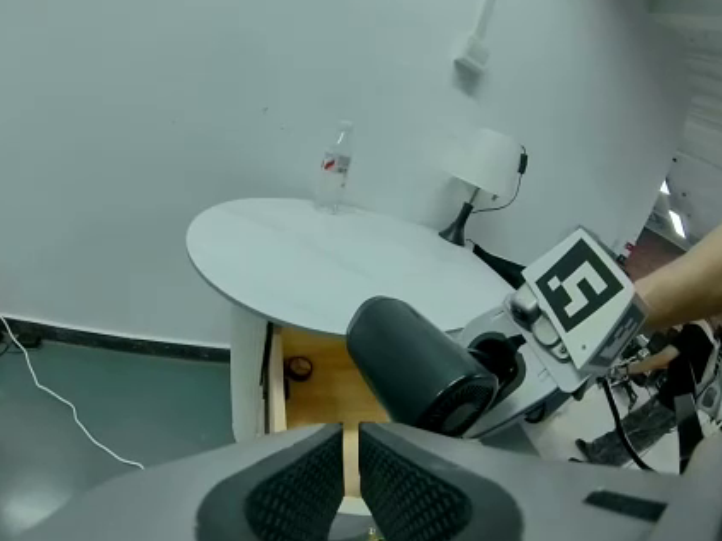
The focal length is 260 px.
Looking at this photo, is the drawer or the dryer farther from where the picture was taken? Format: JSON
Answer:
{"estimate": "drawer"}
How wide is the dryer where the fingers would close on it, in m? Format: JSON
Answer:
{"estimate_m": 0.067}
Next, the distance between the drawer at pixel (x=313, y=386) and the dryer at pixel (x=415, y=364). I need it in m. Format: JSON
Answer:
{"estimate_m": 0.374}
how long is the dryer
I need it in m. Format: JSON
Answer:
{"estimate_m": 0.122}
